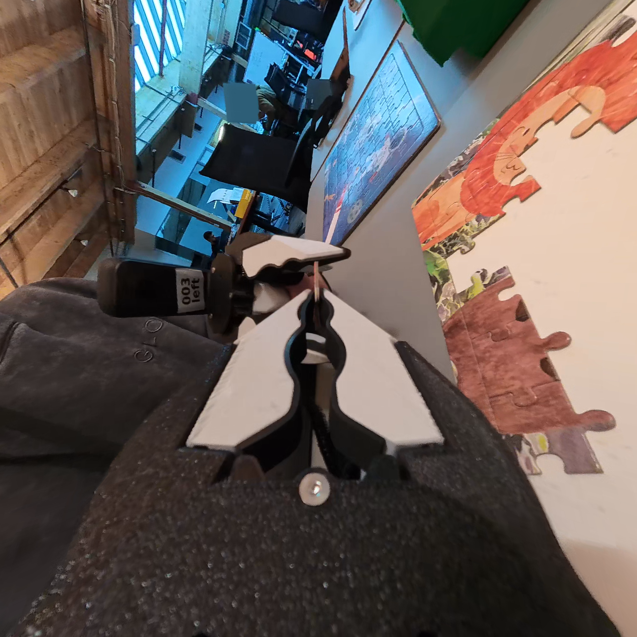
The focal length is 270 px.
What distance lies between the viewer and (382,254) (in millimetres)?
273

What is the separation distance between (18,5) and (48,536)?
5282mm

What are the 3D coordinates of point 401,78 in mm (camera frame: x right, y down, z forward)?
(111, -323, 360)

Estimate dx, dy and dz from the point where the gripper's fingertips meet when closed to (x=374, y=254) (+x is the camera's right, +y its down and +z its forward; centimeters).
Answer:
(6.1, -5.3, 13.5)

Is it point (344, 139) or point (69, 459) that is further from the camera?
point (344, 139)

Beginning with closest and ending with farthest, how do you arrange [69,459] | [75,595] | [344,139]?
[75,595] < [69,459] < [344,139]

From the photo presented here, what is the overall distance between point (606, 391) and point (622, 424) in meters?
0.012

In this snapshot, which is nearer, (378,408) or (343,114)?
(378,408)

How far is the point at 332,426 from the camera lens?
0.076 metres

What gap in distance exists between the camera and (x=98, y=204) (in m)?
4.934

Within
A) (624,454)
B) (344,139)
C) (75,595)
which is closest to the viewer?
(75,595)

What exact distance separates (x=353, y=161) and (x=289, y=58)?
6.428 meters

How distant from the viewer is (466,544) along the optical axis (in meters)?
0.044

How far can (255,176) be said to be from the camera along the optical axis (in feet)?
3.732

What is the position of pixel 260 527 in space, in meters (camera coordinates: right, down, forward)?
(-0.010, 0.036, 0.046)

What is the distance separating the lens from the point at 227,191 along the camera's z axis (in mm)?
3602

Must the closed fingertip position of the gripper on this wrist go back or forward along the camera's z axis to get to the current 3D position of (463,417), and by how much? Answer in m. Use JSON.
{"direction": "back", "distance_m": 0.083}

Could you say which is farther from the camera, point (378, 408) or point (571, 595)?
point (378, 408)

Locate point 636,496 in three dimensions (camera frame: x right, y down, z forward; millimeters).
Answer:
(106, 59, 89)

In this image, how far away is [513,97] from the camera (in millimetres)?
186

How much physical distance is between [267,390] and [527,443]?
12.1 cm

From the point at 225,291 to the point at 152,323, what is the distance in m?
0.244

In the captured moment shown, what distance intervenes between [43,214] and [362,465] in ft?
19.673

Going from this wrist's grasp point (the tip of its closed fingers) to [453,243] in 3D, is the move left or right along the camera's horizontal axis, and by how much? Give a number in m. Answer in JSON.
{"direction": "right", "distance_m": 0.098}

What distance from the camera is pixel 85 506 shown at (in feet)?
0.863

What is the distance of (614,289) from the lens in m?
0.109

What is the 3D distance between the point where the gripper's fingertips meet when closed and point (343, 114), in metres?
0.593
